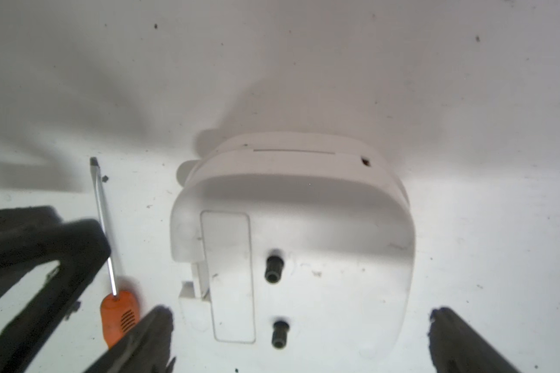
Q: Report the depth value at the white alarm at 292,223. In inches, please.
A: The white alarm at 292,223 appears at a camera distance of 4.0 in.
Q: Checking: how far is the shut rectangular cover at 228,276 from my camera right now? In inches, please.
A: From the lens, the shut rectangular cover at 228,276 is about 4.3 in away.
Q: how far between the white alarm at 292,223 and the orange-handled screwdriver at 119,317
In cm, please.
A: Straight-line distance, the white alarm at 292,223 to the orange-handled screwdriver at 119,317: 12.6 cm.
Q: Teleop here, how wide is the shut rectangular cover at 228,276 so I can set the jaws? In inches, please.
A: The real-world width of the shut rectangular cover at 228,276 is close to 0.7 in.
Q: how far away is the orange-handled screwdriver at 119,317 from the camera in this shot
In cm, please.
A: The range from the camera to the orange-handled screwdriver at 119,317 is 15.7 cm.
